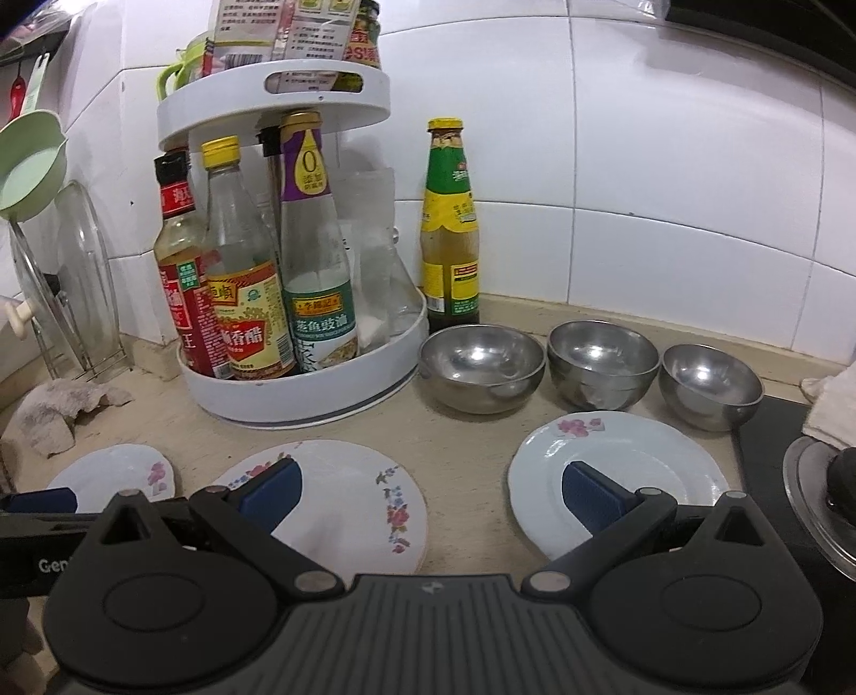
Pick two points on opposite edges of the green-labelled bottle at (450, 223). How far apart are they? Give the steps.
Real size ≈ 6.4 cm
Opposite edges: (420, 225), (478, 223)
Size in pixels = sqrt((478 - 420)^2 + (225 - 223)^2) = 58 px
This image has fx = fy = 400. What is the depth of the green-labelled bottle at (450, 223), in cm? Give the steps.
Distance from the camera = focal length * real size / size in pixels = 400 * 6.4 / 58 = 44.1 cm
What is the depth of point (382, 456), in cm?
29.2
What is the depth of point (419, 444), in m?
0.330
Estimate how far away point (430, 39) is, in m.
0.370
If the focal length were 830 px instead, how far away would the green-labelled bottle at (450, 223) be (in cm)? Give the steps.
Distance from the camera = focal length * real size / size in pixels = 830 * 6.4 / 58 = 91.6 cm
